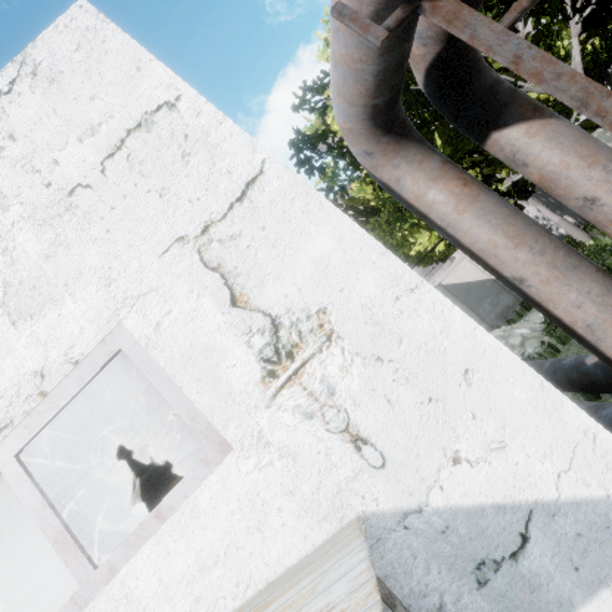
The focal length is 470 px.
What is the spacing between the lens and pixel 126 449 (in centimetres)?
1515

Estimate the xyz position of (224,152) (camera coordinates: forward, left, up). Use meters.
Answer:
(3.87, 0.70, 1.33)

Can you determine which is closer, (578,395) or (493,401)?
(493,401)

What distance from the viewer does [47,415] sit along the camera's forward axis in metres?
3.62

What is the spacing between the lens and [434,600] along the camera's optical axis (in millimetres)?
3298

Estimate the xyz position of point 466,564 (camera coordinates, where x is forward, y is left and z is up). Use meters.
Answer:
(3.32, -0.99, -1.60)

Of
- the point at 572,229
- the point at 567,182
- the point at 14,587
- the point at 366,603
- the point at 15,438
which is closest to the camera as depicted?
the point at 366,603

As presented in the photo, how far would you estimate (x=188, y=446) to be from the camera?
70.0 ft

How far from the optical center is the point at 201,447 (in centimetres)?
2129

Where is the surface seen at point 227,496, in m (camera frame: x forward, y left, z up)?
(3.44, 0.57, -1.31)

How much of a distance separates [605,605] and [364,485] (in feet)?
4.95

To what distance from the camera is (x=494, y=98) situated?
4.29 metres

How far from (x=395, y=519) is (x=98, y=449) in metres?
11.4

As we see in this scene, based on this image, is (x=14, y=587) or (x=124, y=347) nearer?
(x=124, y=347)

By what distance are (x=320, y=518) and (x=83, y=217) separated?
2992 mm

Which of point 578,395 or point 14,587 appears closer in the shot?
point 578,395

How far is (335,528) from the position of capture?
3384 millimetres

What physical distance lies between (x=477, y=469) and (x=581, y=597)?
2.87 ft

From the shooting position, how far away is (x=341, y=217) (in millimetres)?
3731

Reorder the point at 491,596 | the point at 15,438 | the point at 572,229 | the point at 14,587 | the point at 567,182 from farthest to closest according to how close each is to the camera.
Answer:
the point at 572,229, the point at 14,587, the point at 567,182, the point at 15,438, the point at 491,596

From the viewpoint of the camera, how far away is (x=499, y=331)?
57.9 ft

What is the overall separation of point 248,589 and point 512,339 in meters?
15.1

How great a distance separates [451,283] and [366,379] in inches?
766
